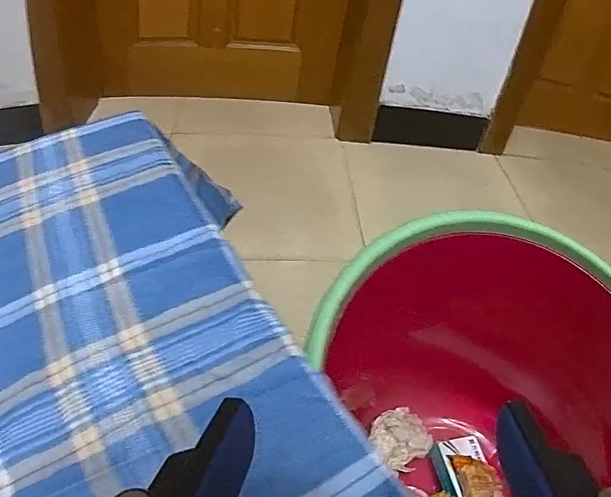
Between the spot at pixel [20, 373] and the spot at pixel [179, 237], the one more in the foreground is the spot at pixel [20, 373].
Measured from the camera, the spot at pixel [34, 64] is 109 centimeters away.
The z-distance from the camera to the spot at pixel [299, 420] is 18 centimeters.
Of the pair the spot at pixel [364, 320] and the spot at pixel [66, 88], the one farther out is the spot at pixel [66, 88].
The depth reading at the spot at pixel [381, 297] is 31 centimeters.
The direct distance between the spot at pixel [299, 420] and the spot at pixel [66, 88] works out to 133 centimeters.
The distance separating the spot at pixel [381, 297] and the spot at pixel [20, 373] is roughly 22 centimeters.
